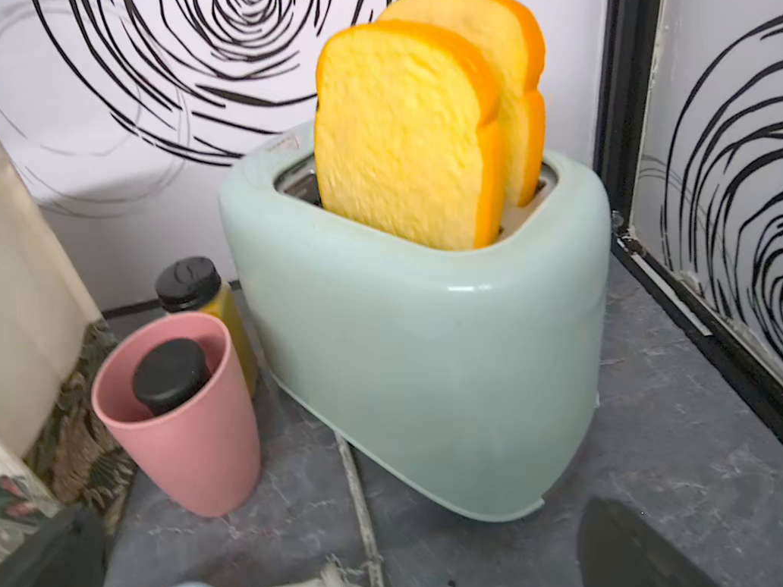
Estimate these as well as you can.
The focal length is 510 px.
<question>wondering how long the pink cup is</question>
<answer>116 mm</answer>
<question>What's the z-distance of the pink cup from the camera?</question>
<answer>272 mm</answer>
